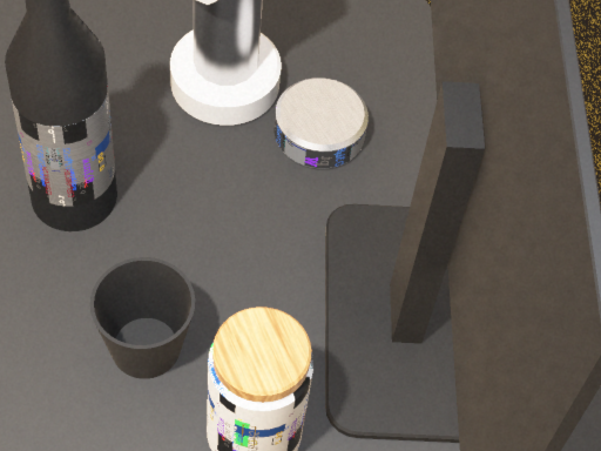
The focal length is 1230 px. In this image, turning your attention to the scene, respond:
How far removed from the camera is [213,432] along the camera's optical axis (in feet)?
3.060

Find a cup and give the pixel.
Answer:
(143, 315)

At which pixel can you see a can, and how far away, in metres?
(321,122), 1.111 metres

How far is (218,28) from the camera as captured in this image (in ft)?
3.487

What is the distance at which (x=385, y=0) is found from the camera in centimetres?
124.8

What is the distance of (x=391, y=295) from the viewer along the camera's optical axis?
103.9cm

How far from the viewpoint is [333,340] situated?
3.346ft

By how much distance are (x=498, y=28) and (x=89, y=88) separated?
321 millimetres

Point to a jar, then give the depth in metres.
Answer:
[258,390], 0.842 metres

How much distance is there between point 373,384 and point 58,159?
312mm

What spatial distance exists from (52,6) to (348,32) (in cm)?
42.0

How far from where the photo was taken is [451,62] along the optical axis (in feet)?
3.122

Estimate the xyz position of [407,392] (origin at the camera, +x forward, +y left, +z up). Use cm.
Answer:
(99.9, -8.6, -13.4)

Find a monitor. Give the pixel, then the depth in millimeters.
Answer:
[484,213], 799 millimeters

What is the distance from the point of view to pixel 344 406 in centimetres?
98.8

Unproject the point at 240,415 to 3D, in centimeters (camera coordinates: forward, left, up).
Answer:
(86.8, 4.2, -13.3)

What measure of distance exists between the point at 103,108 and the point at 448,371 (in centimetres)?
35.1

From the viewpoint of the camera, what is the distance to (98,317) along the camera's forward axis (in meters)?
0.954
